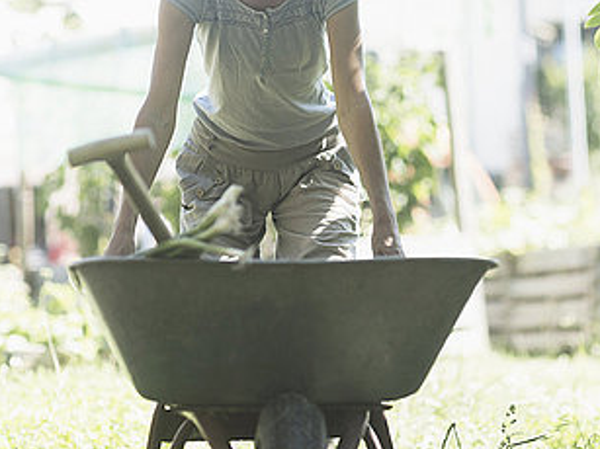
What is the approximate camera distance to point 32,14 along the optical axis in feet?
42.8

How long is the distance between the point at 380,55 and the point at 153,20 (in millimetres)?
1782

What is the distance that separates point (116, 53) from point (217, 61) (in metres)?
4.23

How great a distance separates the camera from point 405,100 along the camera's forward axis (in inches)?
320

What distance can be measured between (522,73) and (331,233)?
2675cm

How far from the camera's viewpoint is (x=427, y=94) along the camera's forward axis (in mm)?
8265

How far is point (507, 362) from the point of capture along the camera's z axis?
714cm

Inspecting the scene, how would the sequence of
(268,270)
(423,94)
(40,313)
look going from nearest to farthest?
(268,270)
(40,313)
(423,94)

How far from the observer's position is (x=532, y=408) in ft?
16.1

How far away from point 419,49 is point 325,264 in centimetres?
611

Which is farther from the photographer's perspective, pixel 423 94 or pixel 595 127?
pixel 595 127

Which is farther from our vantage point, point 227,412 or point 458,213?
point 458,213

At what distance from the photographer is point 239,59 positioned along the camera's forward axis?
326 centimetres

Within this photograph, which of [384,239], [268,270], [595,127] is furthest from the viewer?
[595,127]

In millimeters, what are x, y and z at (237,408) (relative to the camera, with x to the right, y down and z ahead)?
(-122, 359, 2569)

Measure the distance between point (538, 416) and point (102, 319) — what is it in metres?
2.59

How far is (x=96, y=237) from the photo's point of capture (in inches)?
366

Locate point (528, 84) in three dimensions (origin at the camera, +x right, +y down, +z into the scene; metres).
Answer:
(5.16, -3.15, 29.56)

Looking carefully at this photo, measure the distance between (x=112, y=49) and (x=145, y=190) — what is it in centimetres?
493

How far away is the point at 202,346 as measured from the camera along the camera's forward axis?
8.09 feet

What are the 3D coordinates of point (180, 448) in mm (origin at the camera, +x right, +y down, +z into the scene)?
(-265, 496, 2930)

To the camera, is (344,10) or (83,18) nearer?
(344,10)

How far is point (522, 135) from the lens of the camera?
28.5 metres
